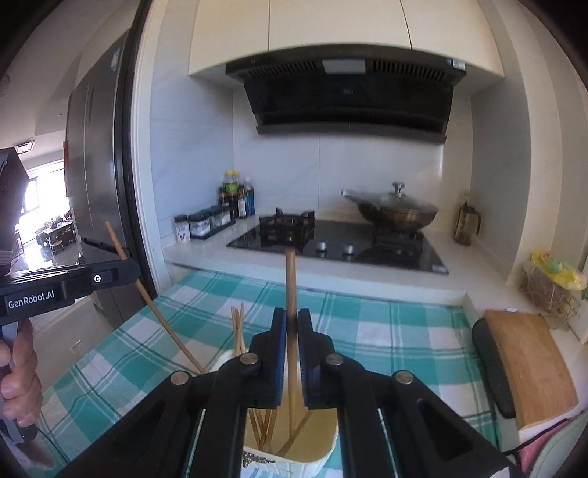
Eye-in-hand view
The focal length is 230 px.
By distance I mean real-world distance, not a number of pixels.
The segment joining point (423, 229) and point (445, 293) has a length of 0.57 metres.
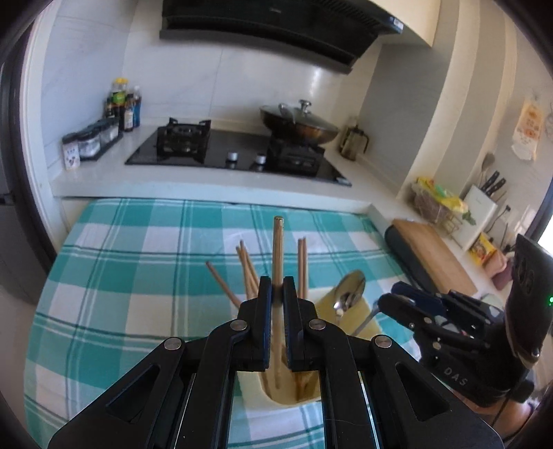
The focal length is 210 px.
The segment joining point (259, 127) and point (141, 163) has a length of 0.63 metres.
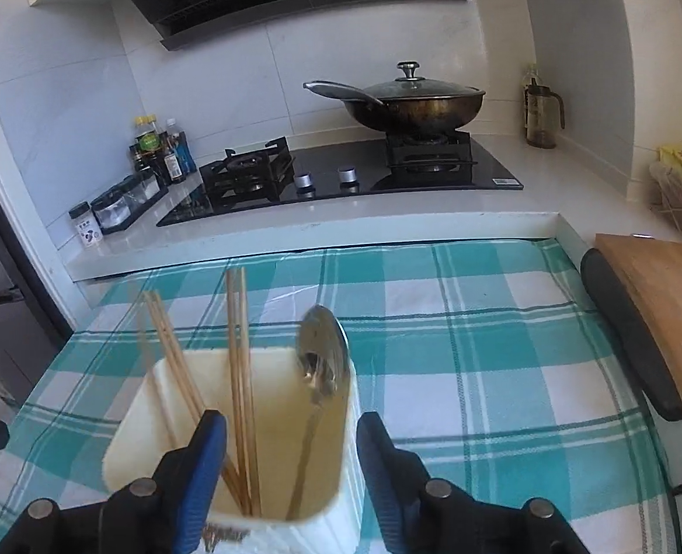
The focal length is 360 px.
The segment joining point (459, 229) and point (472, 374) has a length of 0.27 metres.
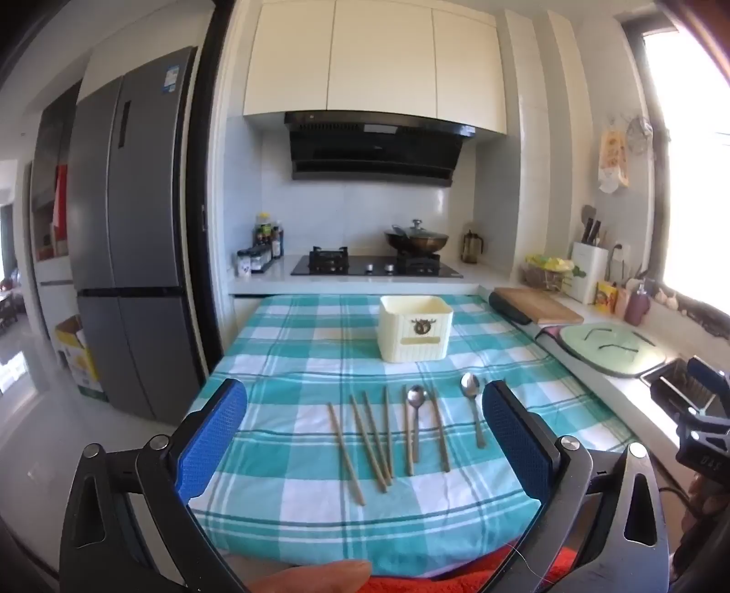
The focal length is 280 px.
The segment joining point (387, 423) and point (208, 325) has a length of 0.87 metres.
